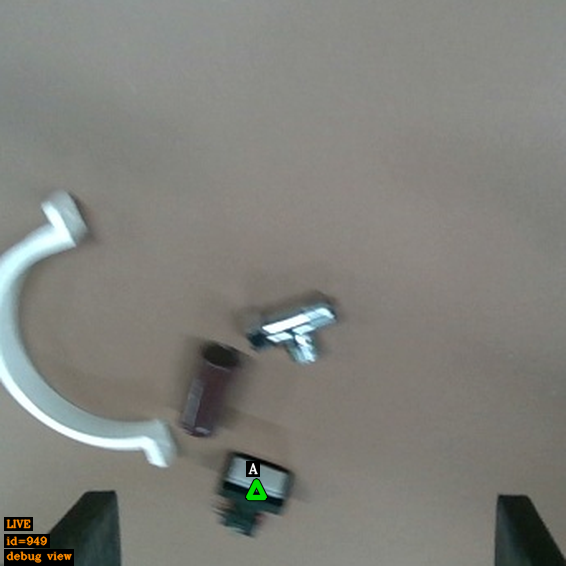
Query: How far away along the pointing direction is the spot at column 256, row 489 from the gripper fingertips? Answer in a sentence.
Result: For the fingertips to be even with the spot at column 256, row 489, the arm must advance 285 mm.
